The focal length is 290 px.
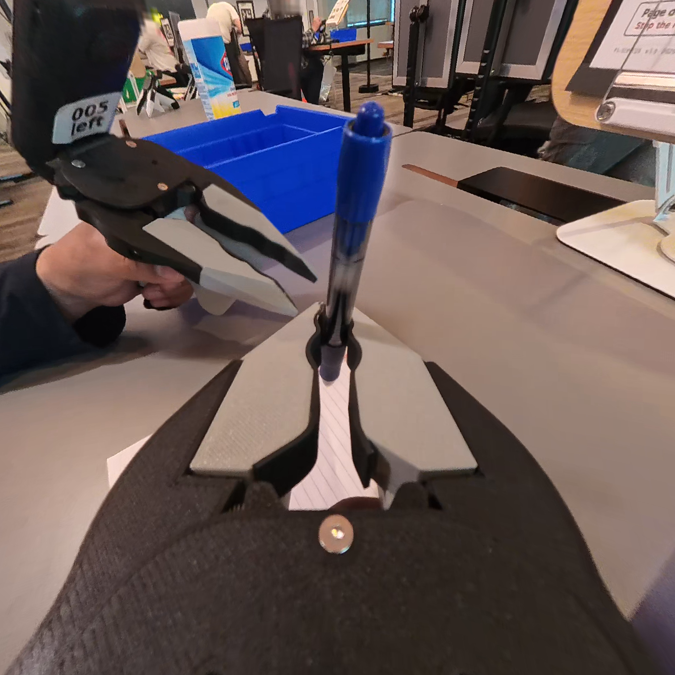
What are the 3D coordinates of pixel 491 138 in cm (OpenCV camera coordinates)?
(77.5, -101.1, 146.5)

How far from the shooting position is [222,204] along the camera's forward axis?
0.20m

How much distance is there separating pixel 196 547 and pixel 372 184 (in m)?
0.08

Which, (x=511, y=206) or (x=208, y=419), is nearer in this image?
(x=208, y=419)

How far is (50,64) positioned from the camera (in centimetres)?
12.8

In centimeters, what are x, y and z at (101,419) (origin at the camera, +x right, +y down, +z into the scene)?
(-17.7, 6.0, 21.7)

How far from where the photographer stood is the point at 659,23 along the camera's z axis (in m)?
0.20

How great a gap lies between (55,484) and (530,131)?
6.615 ft

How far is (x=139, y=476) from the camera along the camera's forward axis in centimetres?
6.2

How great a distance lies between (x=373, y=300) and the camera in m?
0.28

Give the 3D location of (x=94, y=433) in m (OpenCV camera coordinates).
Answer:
(-0.176, 0.069, 0.209)

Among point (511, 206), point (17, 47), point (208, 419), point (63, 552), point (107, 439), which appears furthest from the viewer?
point (511, 206)

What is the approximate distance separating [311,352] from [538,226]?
37.6 cm

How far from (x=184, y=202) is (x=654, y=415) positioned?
33.9cm

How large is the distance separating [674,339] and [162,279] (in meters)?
0.39

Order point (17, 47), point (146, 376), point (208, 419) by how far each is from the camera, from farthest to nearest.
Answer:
1. point (146, 376)
2. point (17, 47)
3. point (208, 419)

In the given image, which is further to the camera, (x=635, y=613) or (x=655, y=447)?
(x=655, y=447)

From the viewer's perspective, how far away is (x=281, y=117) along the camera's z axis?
47.3cm

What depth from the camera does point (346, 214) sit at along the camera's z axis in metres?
0.07

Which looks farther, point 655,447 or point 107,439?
point 107,439

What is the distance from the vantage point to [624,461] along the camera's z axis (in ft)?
0.56

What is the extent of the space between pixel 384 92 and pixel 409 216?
578.7 cm

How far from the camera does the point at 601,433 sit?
0.18 m
